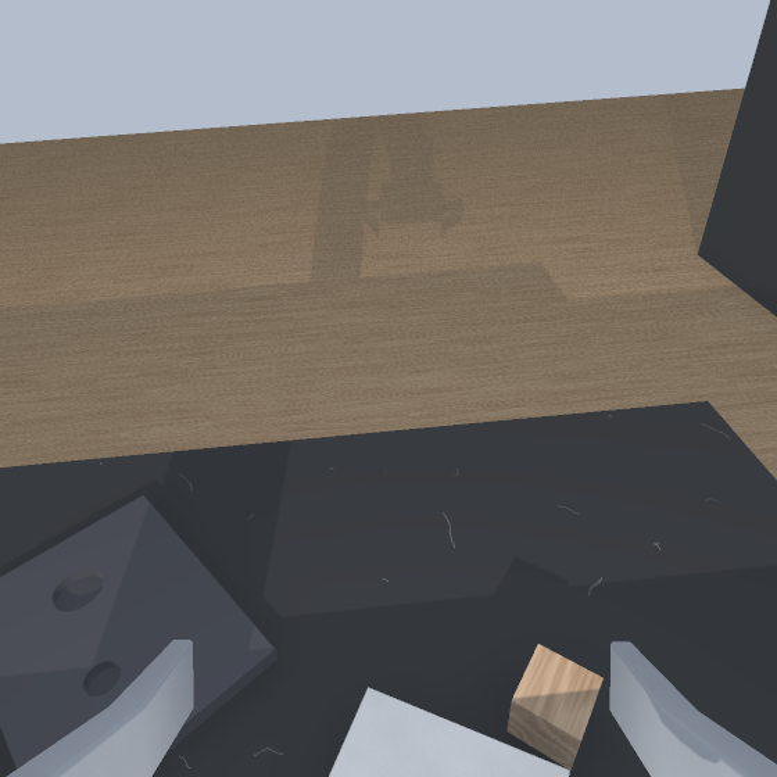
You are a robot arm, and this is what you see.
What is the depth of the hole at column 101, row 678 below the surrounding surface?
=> 0.7 centimetres
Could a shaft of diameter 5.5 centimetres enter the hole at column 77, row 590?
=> no
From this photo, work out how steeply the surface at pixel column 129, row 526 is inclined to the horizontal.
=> 0 degrees
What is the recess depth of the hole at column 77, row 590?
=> 0.7 centimetres
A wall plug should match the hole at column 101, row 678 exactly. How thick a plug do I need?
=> 1.8 centimetres
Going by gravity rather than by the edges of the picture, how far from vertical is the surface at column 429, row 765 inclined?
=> 90 degrees
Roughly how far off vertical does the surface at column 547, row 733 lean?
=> 0 degrees
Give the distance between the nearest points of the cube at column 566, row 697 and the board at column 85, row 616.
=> 12.3 centimetres
